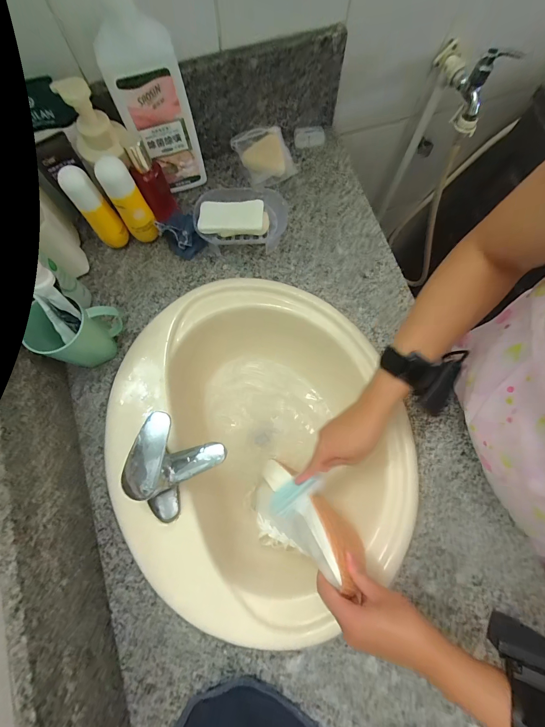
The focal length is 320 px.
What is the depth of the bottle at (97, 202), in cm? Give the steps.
Endpoints: (63, 167), (124, 247)
Real span ≈ 16.1 cm
Apparent span = √((124 - 63)² + (247 - 167)²) = 101 px
Depth = focal length × real span / apparent span = 320 × 16.1 / 101 = 51.0 cm
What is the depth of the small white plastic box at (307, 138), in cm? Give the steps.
Endpoints: (294, 138), (325, 138)
Real span ≈ 6.2 cm
Apparent span = 325 - 294 = 31 px
Depth = focal length × real span / apparent span = 320 × 6.2 / 31 = 64.0 cm
